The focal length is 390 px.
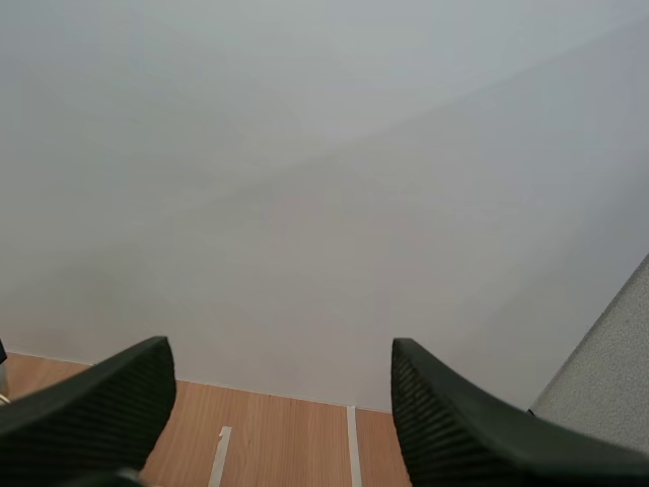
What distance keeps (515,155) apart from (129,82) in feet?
1.154

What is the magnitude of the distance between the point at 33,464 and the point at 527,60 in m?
0.393

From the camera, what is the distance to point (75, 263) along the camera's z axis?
16.78 inches

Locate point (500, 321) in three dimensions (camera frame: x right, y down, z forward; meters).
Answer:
(0.211, 0.090, 0.477)

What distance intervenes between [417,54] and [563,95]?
0.138 m

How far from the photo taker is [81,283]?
0.440m

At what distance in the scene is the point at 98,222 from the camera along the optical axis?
0.399 metres

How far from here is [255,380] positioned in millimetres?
527

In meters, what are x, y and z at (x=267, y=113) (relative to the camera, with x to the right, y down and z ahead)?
(-0.052, -0.118, 0.344)

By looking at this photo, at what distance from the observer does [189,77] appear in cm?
32.7

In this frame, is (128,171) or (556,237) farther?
(556,237)

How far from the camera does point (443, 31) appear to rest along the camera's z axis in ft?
1.033

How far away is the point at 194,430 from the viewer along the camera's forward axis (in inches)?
18.51

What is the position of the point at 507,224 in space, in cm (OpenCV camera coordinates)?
(18.8, -2.4, 40.8)

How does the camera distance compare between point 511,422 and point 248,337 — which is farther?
point 248,337

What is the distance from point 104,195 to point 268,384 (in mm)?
311

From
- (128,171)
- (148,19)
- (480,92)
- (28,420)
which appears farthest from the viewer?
(128,171)

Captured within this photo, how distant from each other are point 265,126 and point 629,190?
1.199 ft

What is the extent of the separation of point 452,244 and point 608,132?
174 mm

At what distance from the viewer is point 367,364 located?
1.682 ft

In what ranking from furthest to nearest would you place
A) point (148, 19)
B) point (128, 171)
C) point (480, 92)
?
point (128, 171), point (480, 92), point (148, 19)

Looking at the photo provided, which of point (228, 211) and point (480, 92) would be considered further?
point (228, 211)

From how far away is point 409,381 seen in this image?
9.7 centimetres
